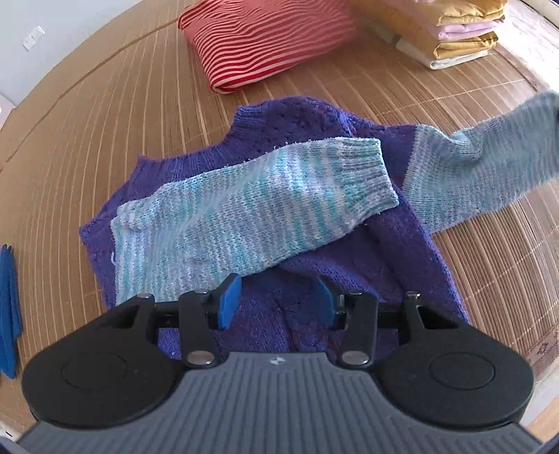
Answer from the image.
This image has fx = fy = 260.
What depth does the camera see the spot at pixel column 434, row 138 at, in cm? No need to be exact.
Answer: It's 17 cm away.
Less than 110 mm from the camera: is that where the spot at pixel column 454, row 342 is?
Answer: yes
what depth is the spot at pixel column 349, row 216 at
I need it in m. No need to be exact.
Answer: I'd say 0.17 m.
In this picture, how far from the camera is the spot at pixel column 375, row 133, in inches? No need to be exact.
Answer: The spot at pixel column 375, row 133 sits about 8 in away.
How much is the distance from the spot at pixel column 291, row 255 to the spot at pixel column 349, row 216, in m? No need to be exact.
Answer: Close to 0.05 m.
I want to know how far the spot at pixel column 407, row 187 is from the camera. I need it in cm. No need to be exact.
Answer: The depth is 18 cm.
